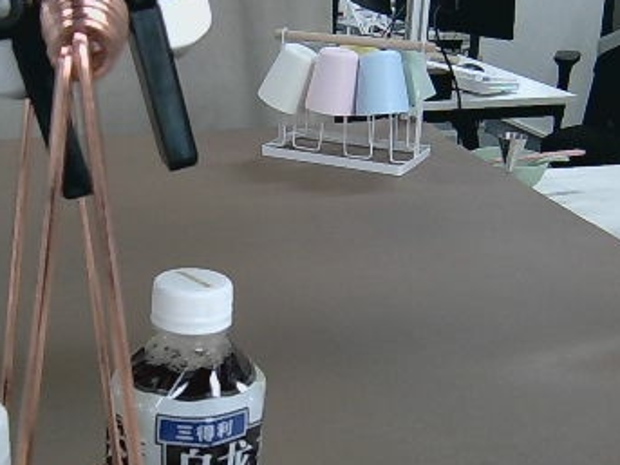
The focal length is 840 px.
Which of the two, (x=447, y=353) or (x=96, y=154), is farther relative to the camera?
(x=447, y=353)

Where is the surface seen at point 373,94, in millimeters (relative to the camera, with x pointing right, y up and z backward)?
(86, 188, -1181)

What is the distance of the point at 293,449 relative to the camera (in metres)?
0.573

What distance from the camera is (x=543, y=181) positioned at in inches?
60.76

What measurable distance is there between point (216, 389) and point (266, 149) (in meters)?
1.015

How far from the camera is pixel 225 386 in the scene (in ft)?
1.004

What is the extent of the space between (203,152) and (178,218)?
299mm

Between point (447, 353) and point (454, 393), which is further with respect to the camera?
point (447, 353)

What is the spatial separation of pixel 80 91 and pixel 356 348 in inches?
22.58

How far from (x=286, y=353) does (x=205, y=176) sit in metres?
0.529

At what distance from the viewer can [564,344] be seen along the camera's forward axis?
73.4 centimetres

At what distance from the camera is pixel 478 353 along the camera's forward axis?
28.14 inches

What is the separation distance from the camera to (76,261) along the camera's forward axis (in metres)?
0.878

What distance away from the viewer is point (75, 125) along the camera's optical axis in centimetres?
18.3

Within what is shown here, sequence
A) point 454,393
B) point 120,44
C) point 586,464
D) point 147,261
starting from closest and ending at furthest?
1. point 120,44
2. point 586,464
3. point 454,393
4. point 147,261

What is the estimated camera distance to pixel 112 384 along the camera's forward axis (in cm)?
31.4

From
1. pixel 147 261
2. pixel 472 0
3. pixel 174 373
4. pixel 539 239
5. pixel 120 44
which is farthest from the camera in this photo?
pixel 472 0

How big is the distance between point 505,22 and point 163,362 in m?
2.044

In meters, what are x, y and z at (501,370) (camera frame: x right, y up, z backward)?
(0.157, -0.113, -0.689)

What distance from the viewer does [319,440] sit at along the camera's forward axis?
58.4 centimetres

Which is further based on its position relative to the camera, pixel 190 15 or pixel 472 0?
pixel 472 0

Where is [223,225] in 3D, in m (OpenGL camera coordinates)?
(-0.104, 0.009, -1.000)

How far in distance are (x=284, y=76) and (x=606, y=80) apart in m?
2.380
